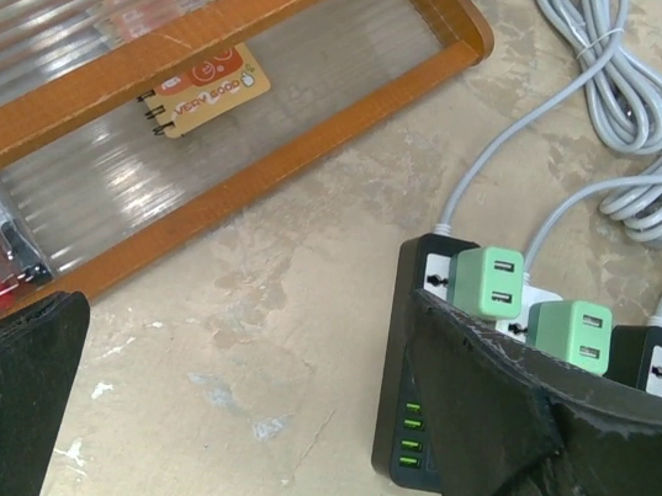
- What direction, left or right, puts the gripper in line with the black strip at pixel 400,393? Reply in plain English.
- Relative to my fingers, the black strip at pixel 400,393 is on my right.
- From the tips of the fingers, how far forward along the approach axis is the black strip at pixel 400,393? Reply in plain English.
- The approach-axis offset between the TCP and the black strip at pixel 400,393 is 2.3 inches.
